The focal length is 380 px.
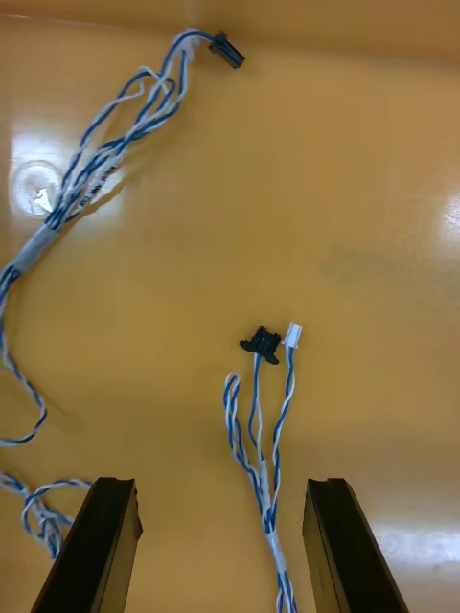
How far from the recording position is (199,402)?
0.472 feet

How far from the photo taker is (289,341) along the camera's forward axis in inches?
5.23

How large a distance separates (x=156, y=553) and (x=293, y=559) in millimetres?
57

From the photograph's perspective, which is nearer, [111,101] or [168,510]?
[111,101]

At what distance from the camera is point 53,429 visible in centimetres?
15.1

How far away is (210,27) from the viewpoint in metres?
0.12

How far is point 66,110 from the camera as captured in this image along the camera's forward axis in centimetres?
12.7

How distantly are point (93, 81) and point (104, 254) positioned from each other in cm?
5.7

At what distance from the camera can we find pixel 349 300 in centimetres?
13.1

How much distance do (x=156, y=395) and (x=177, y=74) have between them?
0.11 meters

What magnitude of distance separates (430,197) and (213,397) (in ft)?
0.34

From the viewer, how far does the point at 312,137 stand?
0.402 feet

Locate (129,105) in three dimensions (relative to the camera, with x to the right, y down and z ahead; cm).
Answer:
(-3.1, -6.7, 12.5)

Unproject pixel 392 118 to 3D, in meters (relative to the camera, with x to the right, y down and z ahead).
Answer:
(0.054, -0.060, 0.119)

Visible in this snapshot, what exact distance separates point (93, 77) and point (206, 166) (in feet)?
0.16

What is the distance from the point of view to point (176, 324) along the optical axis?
139 millimetres

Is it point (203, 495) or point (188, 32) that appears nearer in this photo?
point (188, 32)

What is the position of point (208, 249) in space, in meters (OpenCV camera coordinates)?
(-0.005, -0.020, 0.132)

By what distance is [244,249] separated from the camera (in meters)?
0.13

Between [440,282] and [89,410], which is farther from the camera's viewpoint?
[89,410]

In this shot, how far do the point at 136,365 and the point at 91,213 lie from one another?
58 mm
